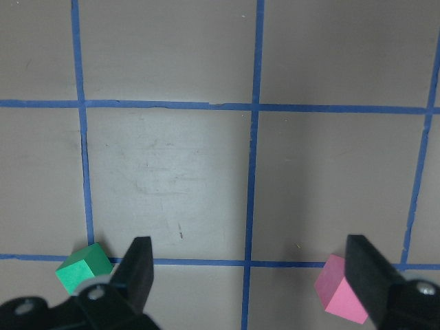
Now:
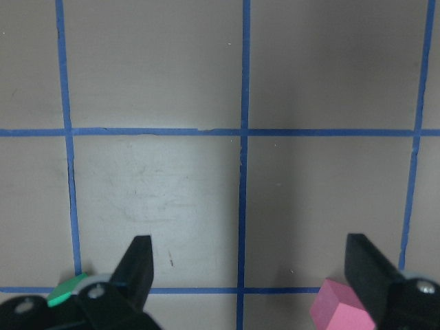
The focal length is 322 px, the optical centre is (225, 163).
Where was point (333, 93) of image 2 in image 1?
[346, 69]
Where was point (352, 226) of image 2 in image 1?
[359, 204]
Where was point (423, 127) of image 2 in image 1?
[435, 105]
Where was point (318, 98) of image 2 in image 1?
[331, 74]
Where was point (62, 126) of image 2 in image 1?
[75, 98]
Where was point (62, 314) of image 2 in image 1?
on the gripper
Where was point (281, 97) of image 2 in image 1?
[293, 72]
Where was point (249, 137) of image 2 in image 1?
[260, 112]
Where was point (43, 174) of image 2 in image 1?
[57, 146]
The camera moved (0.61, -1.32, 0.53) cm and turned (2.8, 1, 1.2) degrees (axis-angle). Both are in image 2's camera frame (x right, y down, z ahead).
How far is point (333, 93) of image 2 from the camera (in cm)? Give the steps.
In image 1: (346, 69)
Lens distortion: small
With the camera's turn undone = (346, 69) rotated by (-2.8, -1, -1.2) degrees = (336, 84)
Parallax in y = 84 - 93 = -9 px, too small to triangulate
Estimated depth: about 43.3 cm
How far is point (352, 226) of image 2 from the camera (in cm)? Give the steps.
In image 1: (359, 204)
Lens distortion: small
With the camera's turn undone = (359, 204) rotated by (-2.8, -1, -1.2) degrees = (354, 217)
Parallax in y = 217 - 226 = -9 px, too small to triangulate
Estimated depth: about 46.7 cm
